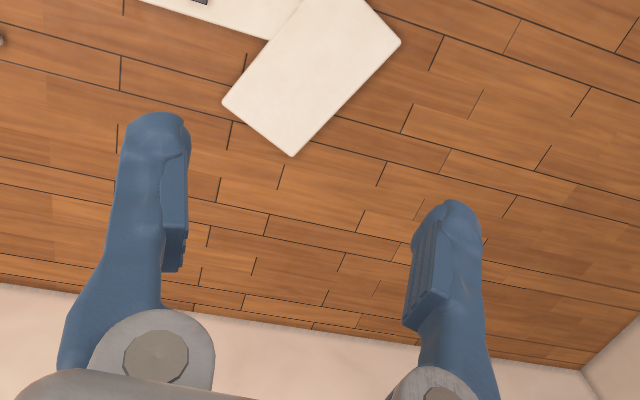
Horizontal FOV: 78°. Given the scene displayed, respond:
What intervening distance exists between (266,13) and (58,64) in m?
0.57

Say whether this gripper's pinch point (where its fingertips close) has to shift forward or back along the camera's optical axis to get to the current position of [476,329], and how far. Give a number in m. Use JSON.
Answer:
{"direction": "back", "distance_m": 0.032}

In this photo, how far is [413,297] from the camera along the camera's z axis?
102 mm

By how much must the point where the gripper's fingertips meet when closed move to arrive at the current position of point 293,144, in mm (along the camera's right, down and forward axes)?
(-78, -163, 1078)

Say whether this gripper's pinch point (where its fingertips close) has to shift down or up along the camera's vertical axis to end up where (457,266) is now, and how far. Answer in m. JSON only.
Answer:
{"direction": "down", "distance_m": 0.022}

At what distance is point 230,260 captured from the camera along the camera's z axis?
4.819 ft

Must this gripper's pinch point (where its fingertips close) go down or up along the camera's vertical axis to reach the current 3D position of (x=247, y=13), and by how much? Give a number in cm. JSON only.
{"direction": "up", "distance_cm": 46.6}

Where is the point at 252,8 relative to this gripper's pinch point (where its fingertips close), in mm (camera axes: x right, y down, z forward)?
(-167, -476, 873)

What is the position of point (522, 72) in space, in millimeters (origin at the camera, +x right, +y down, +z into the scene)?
(587, -369, 1151)

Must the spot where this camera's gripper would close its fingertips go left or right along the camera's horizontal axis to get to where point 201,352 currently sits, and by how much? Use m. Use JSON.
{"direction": "left", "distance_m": 0.016}

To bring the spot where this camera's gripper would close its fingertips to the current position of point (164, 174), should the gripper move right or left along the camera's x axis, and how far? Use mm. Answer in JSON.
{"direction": "left", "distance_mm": 34}

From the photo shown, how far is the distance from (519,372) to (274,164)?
5.143 feet

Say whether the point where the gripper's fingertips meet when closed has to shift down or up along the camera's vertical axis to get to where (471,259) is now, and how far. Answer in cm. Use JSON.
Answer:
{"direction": "down", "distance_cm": 2.1}

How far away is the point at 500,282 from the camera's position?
1631mm

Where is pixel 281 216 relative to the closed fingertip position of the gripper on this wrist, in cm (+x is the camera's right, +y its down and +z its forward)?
(-13.1, 6.1, 125.2)

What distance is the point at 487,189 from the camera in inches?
53.95

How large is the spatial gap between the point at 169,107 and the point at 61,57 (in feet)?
0.94

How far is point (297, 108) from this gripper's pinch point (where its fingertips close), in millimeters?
1050

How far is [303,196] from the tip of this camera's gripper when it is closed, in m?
1.21

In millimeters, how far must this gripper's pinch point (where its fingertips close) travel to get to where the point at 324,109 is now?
1055
